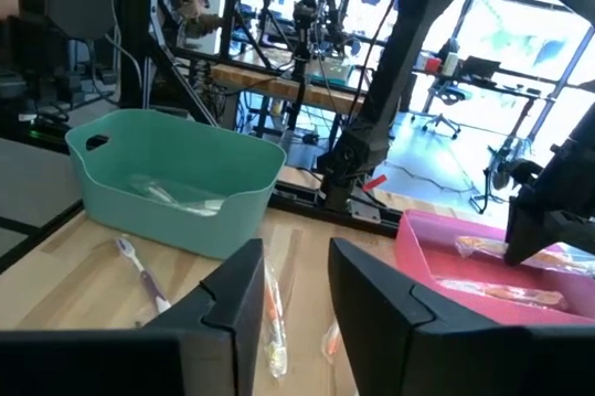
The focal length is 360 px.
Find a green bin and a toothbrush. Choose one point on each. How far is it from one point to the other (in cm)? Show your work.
Green bin: pixel (191, 154), depth ≈ 59.2 cm
Toothbrush: pixel (150, 290), depth ≈ 41.0 cm
Gap across the image ≈ 17.6 cm
Depth gap = 59.2 − 41.0 = 18.2 cm
Straight-line distance = √(gap across the image² + depth gap²) = √(17.6² + 18.2²) = 25.3 cm
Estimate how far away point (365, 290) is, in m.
0.077
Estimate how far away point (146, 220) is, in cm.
46.4
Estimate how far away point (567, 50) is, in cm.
353.9
